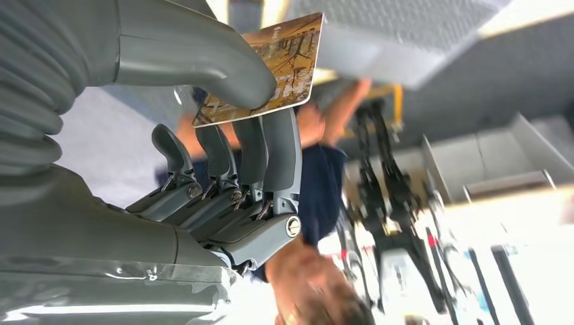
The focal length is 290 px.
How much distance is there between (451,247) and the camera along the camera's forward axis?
1.616 m

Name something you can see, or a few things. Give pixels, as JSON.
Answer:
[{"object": "card", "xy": [275, 69]}]
